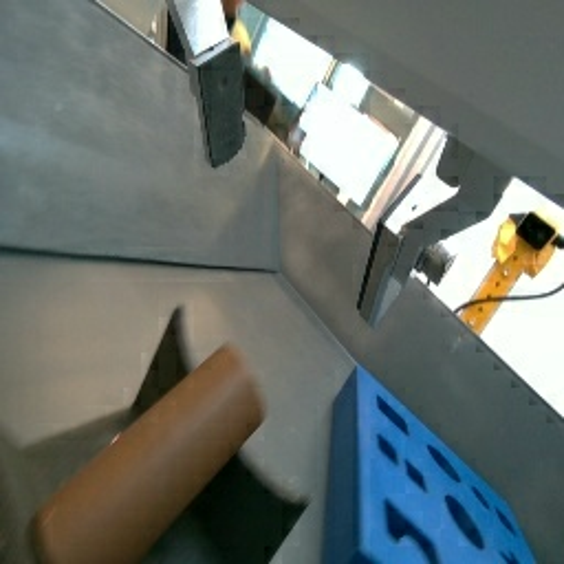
[request] distance camera the spot at pixel (71, 450)
Measure in cm. Number only.
[reply] 19.4
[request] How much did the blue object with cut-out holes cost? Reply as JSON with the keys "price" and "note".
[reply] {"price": null, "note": "The photo doesn't show what it cost."}
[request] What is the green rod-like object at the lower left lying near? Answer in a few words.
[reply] It's brown, not green; it's near a dark, curved piece.
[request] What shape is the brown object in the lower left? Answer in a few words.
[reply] A cylinder.
[request] Work out which of the spot at pixel (188, 406) and the spot at pixel (148, 168) is closer to the camera.
[reply] spot at pixel (188, 406)
[request] hey which is further back, the spot at pixel (338, 397) or the peg at (150, 457)
[reply] spot at pixel (338, 397)
